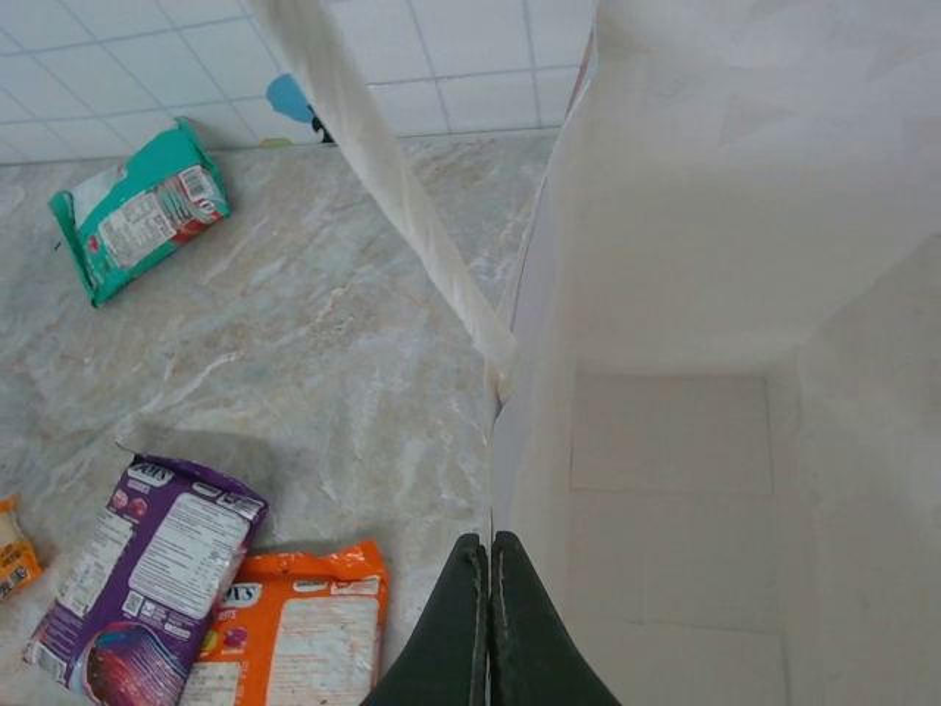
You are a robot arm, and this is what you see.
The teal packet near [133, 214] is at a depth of 47.6 centimetres.
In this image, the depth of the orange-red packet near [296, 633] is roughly 32.7 centimetres.
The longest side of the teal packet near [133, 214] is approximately 14.5 centimetres.
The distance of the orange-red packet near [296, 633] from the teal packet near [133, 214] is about 36.4 centimetres.
